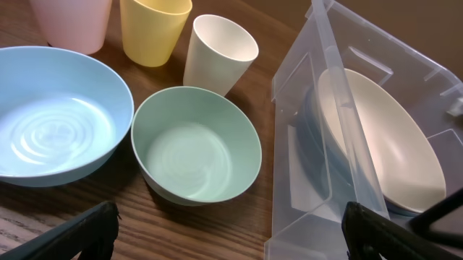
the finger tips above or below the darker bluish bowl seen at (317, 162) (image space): below
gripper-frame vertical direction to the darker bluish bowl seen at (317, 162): down
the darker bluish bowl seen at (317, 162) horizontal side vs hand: right
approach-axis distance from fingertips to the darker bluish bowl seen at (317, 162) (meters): 0.09
